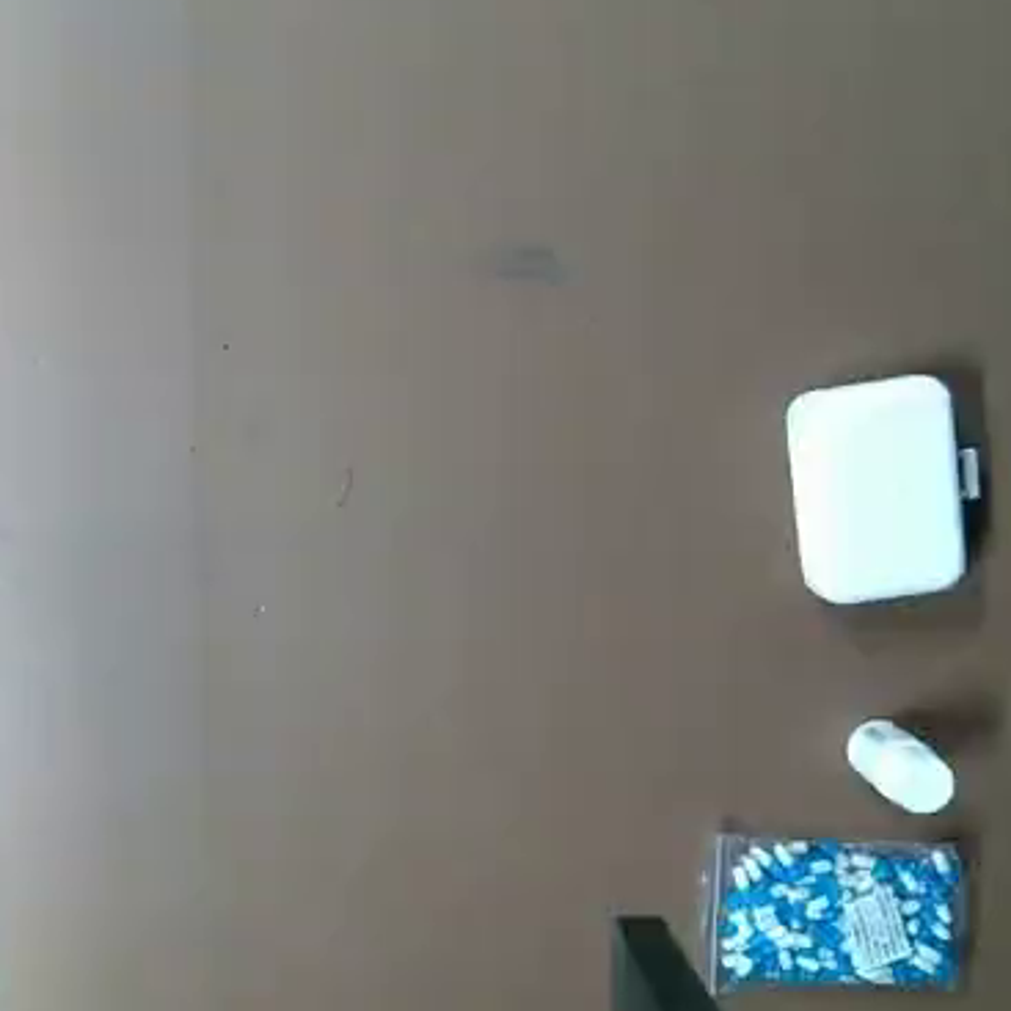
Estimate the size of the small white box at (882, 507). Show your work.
Physical span ≈ 10.7 cm
Edges: (868, 380), (892, 597)
Span in the image = √((892 − 868)² + (597 − 380)²) = 218 px
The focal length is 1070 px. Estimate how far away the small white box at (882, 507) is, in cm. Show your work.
Depth = focal length × physical span ÷ span in the image = 1070 × 10.7 ÷ 218 = 52.5 cm
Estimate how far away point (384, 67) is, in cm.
53.6
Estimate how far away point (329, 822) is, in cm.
59.3
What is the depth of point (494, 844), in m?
0.591
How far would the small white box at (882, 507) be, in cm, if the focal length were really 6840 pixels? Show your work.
Depth = focal length × physical span ÷ span in the image = 6840 × 10.7 ÷ 218 = 335.7 cm
